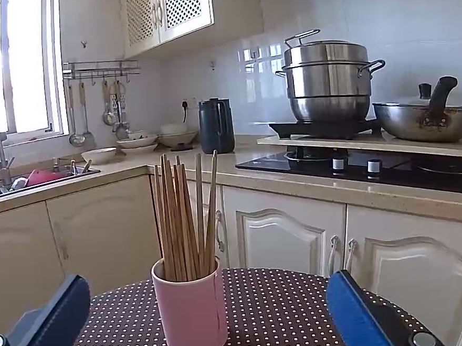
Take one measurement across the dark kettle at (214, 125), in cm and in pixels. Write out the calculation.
Physical size ~ 13.9 cm
Edges: (199, 127), (232, 124)
Size in the image = sqrt((232 - 199)**2 + (127 - 124)**2) = 33 px
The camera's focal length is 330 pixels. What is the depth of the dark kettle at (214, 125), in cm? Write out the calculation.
Distance = focal length * physical size / size in the image = 330 * 13.9 / 33 = 139.0 cm
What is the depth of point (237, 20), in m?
1.264
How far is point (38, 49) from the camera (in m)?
1.484
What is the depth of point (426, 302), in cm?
57.4
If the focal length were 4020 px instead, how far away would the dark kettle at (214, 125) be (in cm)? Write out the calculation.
Distance = focal length * physical size / size in the image = 4020 * 13.9 / 33 = 1693.3 cm
